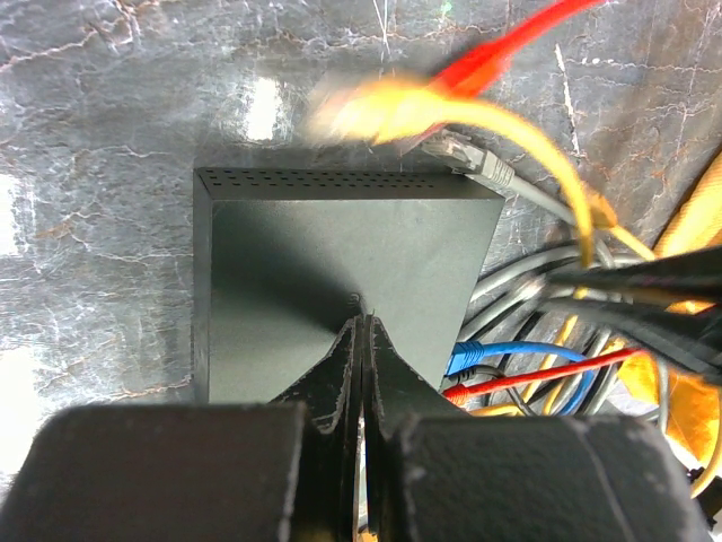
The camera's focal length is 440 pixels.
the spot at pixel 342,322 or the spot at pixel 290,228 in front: the spot at pixel 290,228
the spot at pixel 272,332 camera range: 5.4in
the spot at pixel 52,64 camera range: 3.8in
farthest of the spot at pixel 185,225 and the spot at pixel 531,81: the spot at pixel 531,81
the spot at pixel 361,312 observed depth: 5.9in
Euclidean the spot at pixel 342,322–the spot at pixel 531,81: 4.6in
